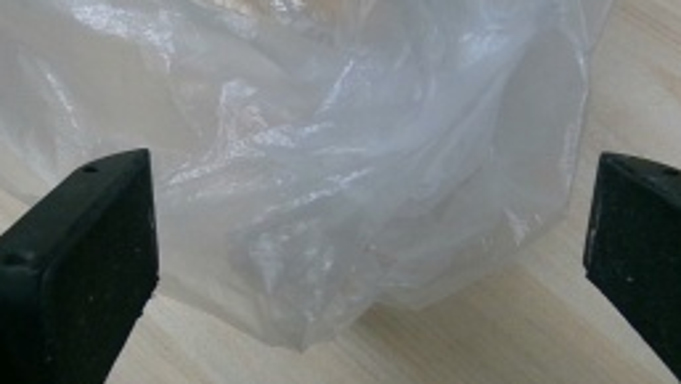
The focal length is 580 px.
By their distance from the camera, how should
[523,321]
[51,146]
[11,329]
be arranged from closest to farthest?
[11,329] < [523,321] < [51,146]

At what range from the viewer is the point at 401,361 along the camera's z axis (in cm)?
16.3

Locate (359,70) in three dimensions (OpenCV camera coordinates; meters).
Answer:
(0.005, -0.036, 0.168)

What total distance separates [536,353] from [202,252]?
3.79 inches

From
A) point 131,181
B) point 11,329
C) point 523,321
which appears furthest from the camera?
point 523,321

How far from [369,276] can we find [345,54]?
0.219 ft

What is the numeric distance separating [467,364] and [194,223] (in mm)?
86

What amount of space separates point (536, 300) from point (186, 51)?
128 millimetres

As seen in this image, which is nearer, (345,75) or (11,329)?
(11,329)

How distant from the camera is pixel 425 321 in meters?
0.164

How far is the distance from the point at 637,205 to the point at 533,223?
70mm

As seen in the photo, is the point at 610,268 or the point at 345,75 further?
the point at 345,75

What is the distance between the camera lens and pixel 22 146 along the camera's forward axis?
0.609 feet

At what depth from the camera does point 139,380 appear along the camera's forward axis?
170mm

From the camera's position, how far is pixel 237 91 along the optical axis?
0.577ft

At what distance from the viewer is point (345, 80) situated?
0.169 meters

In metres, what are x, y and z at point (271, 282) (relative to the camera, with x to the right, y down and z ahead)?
(-0.019, 0.025, 0.161)

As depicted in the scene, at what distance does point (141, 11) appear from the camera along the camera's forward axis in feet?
0.598

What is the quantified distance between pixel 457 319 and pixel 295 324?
0.146 feet

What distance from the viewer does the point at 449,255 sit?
0.153m

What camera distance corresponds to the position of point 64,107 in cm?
18.6

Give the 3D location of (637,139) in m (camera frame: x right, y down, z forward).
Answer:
(0.084, -0.015, 0.165)

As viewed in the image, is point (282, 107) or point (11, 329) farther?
point (282, 107)
